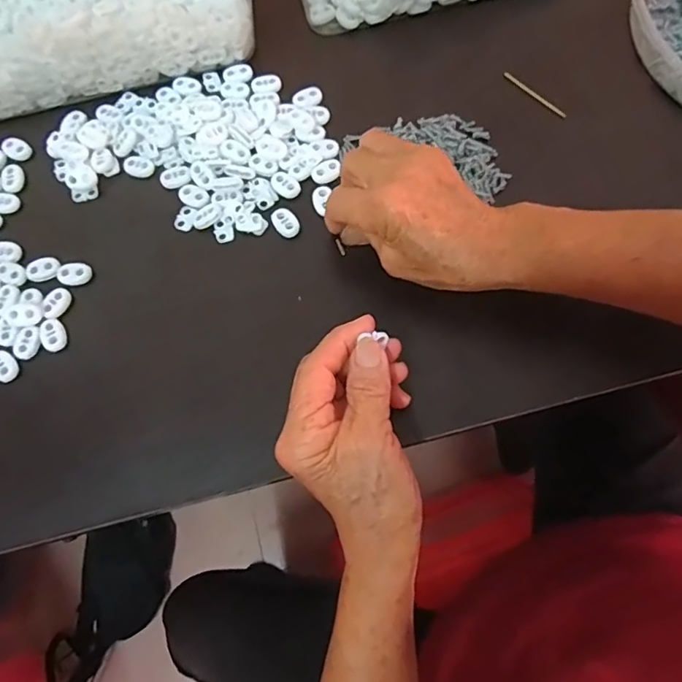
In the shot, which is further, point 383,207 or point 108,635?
point 108,635

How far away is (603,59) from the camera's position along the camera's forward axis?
15.70 inches

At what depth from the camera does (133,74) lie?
0.394m

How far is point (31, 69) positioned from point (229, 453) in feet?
1.003

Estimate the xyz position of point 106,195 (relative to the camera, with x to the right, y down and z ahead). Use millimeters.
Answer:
(-170, -106, 380)

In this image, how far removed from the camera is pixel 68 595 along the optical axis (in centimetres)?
104.2

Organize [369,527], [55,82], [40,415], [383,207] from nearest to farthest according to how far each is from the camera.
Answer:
[369,527]
[383,207]
[40,415]
[55,82]

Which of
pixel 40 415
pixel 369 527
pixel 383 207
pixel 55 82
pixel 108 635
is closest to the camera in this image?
pixel 369 527

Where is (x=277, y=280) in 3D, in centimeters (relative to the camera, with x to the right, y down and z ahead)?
(-4.3, -4.1, 35.8)

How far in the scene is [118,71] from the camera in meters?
0.392

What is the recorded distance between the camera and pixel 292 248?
0.361 m

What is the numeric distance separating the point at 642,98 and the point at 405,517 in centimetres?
35.1

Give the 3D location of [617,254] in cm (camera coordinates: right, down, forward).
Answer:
(14.3, -4.5, 27.1)

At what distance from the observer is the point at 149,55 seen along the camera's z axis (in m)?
0.380

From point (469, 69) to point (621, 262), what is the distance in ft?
0.750

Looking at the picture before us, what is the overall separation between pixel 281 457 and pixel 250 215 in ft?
0.596

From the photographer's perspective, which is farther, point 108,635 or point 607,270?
point 108,635

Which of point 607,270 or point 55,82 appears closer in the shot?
point 607,270

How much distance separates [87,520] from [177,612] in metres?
0.337

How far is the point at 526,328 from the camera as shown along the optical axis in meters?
0.459

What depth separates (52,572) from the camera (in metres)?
1.023

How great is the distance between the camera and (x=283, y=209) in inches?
14.32

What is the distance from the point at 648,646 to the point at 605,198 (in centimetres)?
29.3
